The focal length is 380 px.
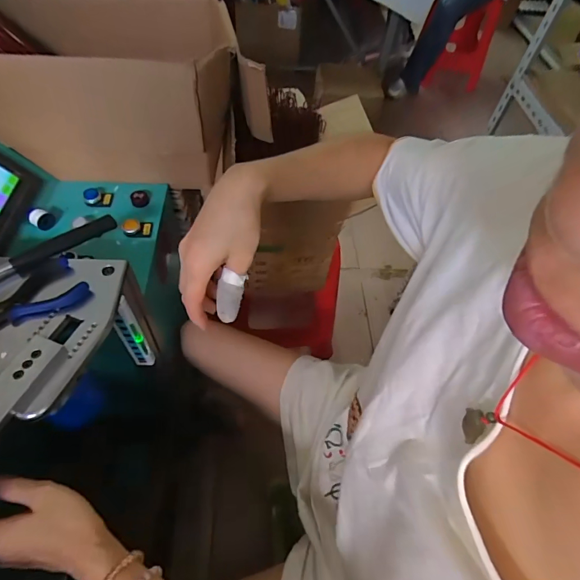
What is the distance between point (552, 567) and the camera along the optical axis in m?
0.16

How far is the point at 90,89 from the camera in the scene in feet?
1.75

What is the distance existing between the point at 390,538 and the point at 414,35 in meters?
2.47

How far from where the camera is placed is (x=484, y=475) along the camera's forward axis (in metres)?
0.20

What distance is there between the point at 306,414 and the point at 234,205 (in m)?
0.40

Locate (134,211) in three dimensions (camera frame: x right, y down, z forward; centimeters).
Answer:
(-27.4, -13.9, 66.2)

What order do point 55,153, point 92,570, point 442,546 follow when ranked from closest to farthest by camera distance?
point 442,546 < point 92,570 < point 55,153

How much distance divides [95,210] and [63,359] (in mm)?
336

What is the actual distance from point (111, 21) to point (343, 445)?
820 mm

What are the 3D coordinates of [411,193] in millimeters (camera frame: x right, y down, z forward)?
(115, -92, 369)

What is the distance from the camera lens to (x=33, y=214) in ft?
1.93

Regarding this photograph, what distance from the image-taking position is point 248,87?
60.9cm

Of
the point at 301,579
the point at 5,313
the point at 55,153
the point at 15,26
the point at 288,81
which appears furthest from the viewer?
the point at 288,81

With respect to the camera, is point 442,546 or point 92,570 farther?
point 92,570

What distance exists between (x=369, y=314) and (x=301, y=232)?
2.383ft

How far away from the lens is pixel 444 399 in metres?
0.27

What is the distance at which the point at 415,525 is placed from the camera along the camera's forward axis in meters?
0.26

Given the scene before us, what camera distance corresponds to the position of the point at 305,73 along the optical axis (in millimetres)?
2123

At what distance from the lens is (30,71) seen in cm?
49.8

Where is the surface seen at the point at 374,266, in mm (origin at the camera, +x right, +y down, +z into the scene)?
(336, -95, 1558)

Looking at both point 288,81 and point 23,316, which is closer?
point 23,316

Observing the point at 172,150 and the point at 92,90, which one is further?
the point at 172,150

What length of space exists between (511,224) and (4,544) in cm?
47.0
